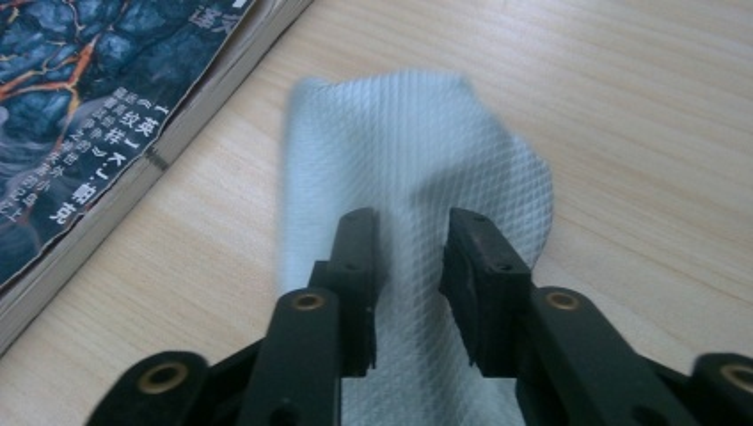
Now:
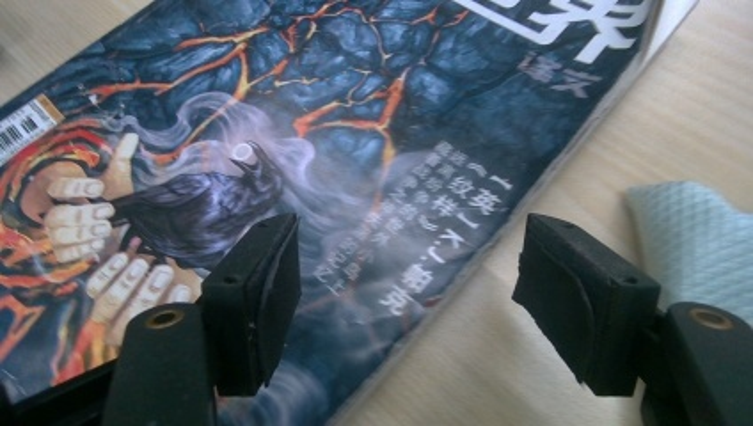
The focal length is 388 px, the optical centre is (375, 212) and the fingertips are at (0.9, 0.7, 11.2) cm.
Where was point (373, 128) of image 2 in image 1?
[63, 87]
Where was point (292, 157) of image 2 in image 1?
out of view
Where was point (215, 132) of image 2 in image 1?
out of view
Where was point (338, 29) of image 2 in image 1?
[39, 11]
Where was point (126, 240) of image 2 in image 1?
out of view
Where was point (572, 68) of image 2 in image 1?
[228, 13]
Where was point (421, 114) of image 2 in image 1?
[105, 69]
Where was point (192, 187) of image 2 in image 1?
out of view
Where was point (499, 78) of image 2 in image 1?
[172, 31]
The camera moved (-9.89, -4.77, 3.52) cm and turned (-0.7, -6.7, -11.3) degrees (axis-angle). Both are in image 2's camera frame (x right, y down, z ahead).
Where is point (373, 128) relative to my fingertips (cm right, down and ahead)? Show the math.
In image 1: (63, 87)
Lens distortion: small
Without the rotation = (63, 87) rotated by (0.7, 6.7, 11.3) degrees = (158, 41)
Disparity in x = 158 - 373 = -215 px
Pixels from centre = 158 - 375 = -217 px
Depth = (focal length * move right - pixels from centre * move ahead) / disparity = (388 * (-9.89) - (-217) * 3.52) / (-215) = (-3837.32 - (-763.84)) / (-215) = -3073.48 / (-215) = 14.3 cm
Right of the camera = (x - centre x) * depth / focal length = (373 - 375) * 14.3 / 388 = -0.1 cm
Down from the camera = (y - centre y) * depth / focal length = (128 - 212) * 14.3 / 388 = -3.1 cm
Offset = (right, down, depth) - fingertips = (-0.1, -3.1, 14.3) - (0.9, 0.7, 11.2) = (-1.0, -3.8, 3.1) cm
Would the fingertips close on that exact spot? no
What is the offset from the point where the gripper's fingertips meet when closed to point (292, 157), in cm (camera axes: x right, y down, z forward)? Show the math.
In image 1: out of view, so can't triangulate
Depth by eye ~ 13.8 cm
Right of the camera = (x - centre x) * depth / focal length = (292 - 375) * 13.8 / 388 = -3.0 cm
Down from the camera = (y - centre y) * depth / focal length = (157 - 212) * 13.8 / 388 = -2.0 cm
Offset = (right, down, depth) - fingertips = (-3.0, -2.0, 13.8) - (0.9, 0.7, 11.2) = (-3.9, -2.7, 2.6) cm
Would the fingertips close on that exact spot? no
